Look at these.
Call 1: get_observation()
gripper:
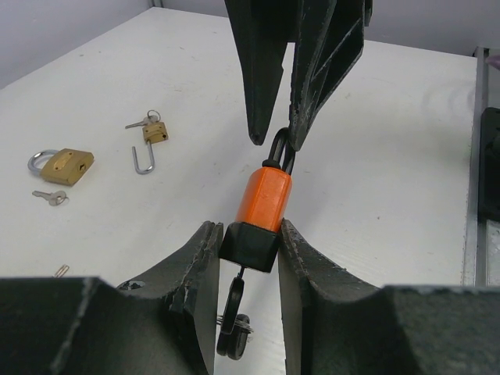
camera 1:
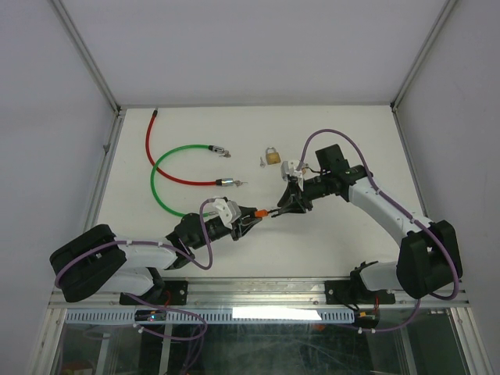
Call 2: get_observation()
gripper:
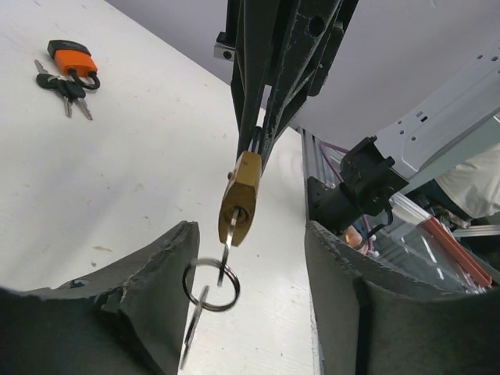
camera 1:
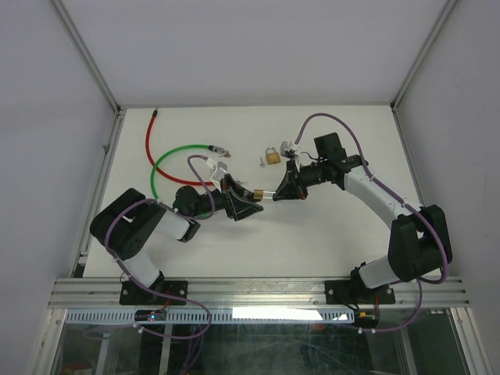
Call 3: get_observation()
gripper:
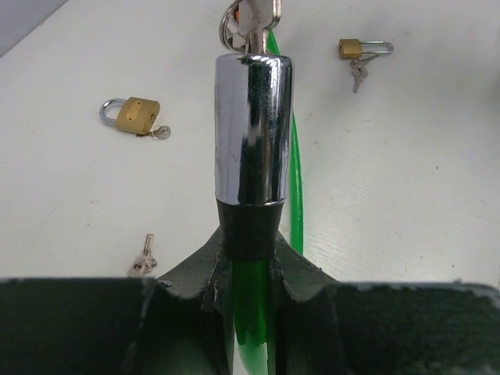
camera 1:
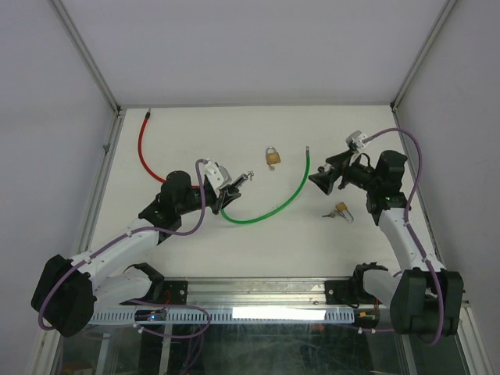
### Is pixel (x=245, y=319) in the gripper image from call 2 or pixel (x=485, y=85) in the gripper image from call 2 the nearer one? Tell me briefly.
Pixel (x=245, y=319) in the gripper image from call 2, by the look of it.

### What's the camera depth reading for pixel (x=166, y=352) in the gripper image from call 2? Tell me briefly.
Around 3.6 inches.

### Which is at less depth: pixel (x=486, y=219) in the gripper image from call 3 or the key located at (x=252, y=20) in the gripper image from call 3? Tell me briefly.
Going with the key located at (x=252, y=20) in the gripper image from call 3.

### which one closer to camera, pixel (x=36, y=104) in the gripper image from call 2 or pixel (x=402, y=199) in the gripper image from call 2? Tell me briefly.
It looks like pixel (x=36, y=104) in the gripper image from call 2 is nearer.

